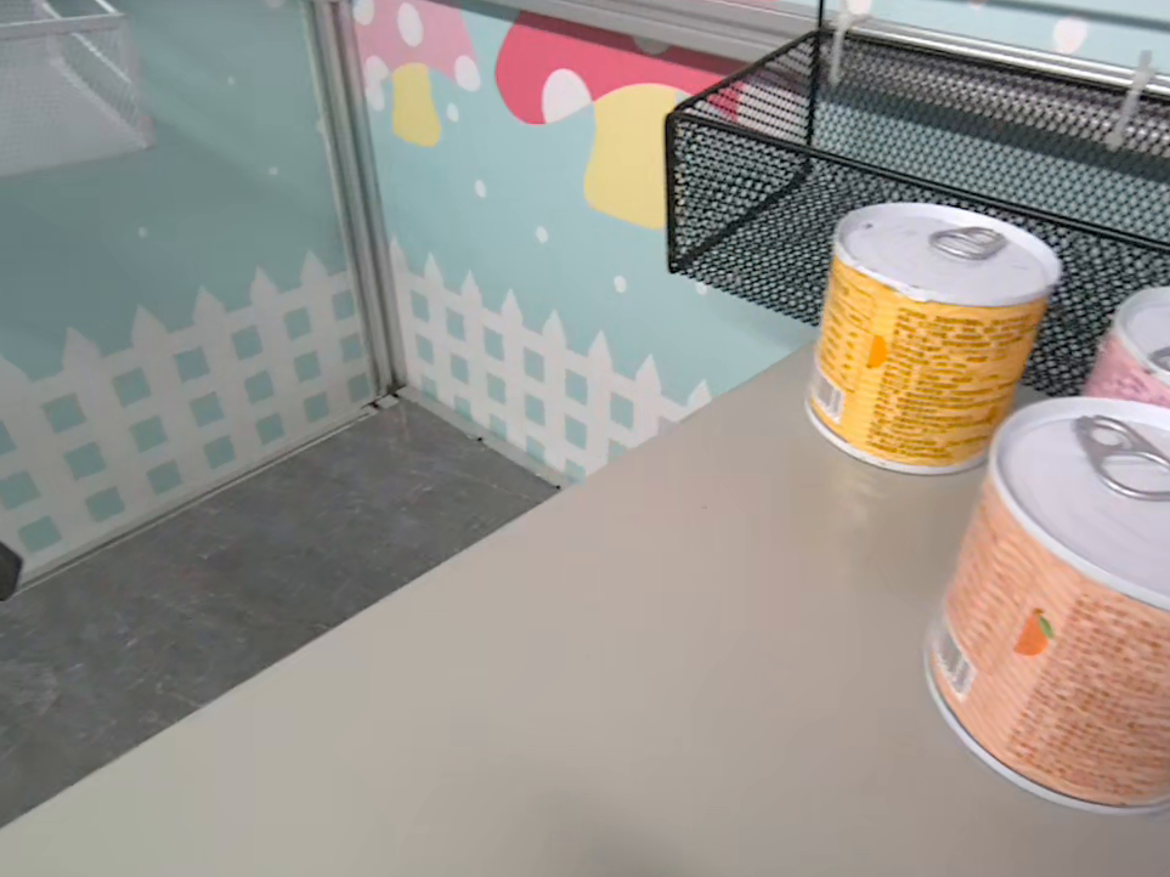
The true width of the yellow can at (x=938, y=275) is 2.7 inches.
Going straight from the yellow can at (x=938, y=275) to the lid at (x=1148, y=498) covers 4.3 inches.
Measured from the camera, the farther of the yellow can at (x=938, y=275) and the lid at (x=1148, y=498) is the yellow can.
